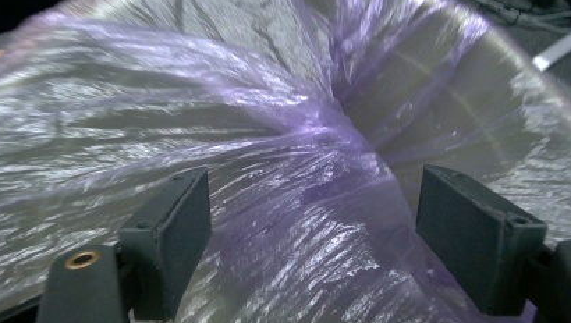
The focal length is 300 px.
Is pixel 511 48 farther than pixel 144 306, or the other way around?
pixel 511 48

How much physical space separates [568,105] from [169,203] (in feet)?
0.450

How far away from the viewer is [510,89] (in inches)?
4.61

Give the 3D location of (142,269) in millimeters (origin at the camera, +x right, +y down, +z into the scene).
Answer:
(-30, 23, 64)

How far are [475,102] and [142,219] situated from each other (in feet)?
0.444

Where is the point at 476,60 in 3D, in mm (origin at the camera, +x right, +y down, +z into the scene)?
(84, -45, 132)

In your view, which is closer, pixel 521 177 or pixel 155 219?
pixel 155 219

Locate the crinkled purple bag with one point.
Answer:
(300, 166)

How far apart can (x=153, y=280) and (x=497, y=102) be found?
136 mm

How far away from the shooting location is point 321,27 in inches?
6.12

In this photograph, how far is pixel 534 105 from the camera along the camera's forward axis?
0.358 ft

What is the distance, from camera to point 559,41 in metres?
1.378

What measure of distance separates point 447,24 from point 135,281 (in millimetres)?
157

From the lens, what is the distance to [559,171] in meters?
0.099

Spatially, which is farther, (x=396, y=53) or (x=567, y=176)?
(x=396, y=53)

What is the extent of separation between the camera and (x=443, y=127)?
0.142 metres

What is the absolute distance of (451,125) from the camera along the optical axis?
13.8 centimetres

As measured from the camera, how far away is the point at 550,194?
0.098 m
